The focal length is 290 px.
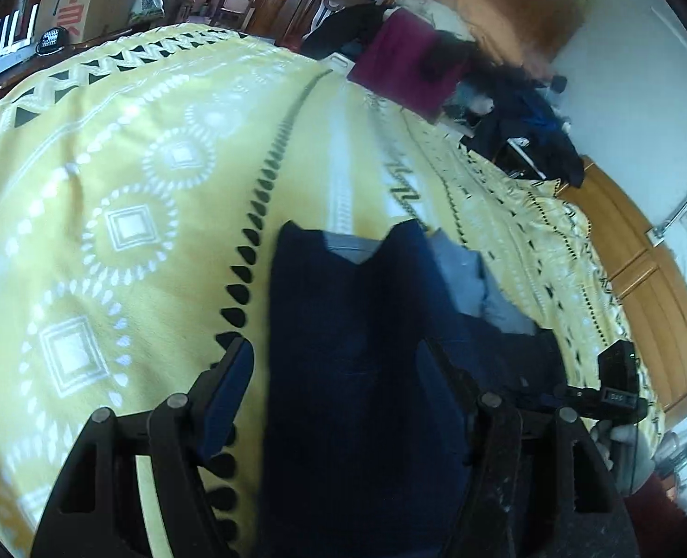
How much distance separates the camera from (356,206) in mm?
312

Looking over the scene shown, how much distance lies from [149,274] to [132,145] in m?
0.14

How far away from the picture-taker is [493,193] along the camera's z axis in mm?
847

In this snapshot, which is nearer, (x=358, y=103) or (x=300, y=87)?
(x=300, y=87)

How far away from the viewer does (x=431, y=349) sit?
0.328 ft

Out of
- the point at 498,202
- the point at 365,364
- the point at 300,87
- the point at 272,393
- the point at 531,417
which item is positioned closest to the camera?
the point at 531,417

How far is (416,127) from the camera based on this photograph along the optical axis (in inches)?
31.78

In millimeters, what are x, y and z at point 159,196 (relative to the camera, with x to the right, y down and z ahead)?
(-138, -62, 177)

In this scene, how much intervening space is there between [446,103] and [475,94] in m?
0.18

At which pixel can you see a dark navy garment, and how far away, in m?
(356, 349), 0.187 m

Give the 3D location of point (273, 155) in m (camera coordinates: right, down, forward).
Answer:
(-0.075, -0.135, 0.285)

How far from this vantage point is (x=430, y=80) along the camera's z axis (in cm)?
105.0

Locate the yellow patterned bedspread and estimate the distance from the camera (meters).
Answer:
(119, 220), 0.147 meters

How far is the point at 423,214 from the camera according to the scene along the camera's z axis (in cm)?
39.7

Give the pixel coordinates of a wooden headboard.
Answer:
[639,280]

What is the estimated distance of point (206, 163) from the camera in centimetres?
22.3

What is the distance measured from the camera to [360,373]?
0.577 ft

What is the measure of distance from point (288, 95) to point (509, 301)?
51.8cm

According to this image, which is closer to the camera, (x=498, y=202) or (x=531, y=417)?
(x=531, y=417)

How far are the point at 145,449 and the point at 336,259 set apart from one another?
0.20 meters
